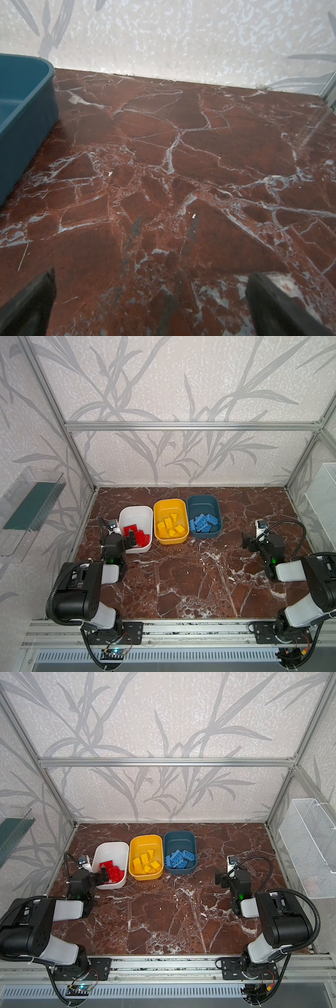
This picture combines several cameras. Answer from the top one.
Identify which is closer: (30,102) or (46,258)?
(46,258)

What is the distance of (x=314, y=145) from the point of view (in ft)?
0.978

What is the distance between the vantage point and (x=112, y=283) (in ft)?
0.493

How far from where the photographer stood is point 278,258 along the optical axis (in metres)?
0.184

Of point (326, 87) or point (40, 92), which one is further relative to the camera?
point (326, 87)

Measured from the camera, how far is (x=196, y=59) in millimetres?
406

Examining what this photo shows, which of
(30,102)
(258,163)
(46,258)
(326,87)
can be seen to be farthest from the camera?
(326,87)

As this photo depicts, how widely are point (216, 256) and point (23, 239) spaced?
0.171 metres

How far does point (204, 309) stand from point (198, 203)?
0.088 m

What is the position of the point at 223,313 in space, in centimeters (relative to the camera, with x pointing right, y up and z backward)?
(4.0, -10.1, -15.0)

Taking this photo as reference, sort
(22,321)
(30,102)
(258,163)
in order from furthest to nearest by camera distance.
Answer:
(258,163)
(30,102)
(22,321)

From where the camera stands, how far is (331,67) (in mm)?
415

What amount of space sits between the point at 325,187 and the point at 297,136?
0.296 feet

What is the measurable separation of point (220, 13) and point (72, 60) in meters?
0.304

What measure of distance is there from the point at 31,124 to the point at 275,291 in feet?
0.771

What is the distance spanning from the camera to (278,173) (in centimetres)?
25.4

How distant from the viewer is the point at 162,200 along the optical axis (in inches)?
8.15

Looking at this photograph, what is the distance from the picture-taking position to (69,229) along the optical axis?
172mm

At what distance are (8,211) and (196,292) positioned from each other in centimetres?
18.4

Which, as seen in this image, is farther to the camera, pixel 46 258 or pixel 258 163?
pixel 258 163

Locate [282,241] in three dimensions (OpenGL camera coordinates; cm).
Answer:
(10.6, -6.5, -19.6)

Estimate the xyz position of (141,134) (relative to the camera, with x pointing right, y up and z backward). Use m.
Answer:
(-0.038, 0.044, -0.272)

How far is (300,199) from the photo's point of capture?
23.2 centimetres
